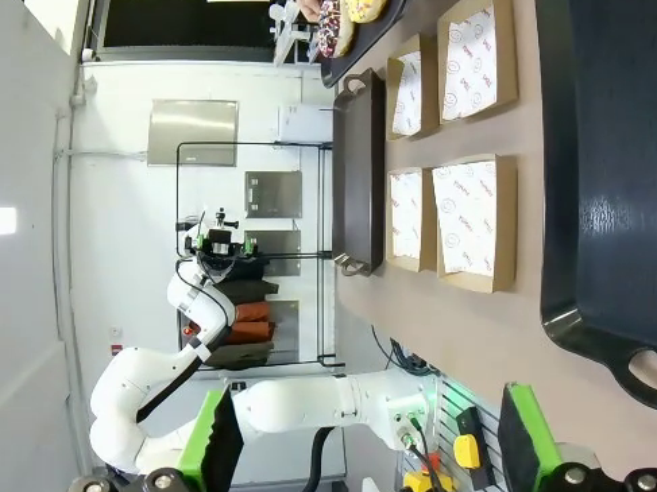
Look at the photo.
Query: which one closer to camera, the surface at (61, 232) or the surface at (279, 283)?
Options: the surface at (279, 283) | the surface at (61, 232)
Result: the surface at (61, 232)
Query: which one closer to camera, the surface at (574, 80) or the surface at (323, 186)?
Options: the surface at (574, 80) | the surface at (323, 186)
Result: the surface at (574, 80)
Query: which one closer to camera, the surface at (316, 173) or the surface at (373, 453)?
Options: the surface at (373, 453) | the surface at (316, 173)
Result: the surface at (373, 453)
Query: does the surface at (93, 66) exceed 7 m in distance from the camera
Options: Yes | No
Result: No
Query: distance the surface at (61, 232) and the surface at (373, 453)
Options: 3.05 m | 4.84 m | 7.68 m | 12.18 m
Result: 3.05 m
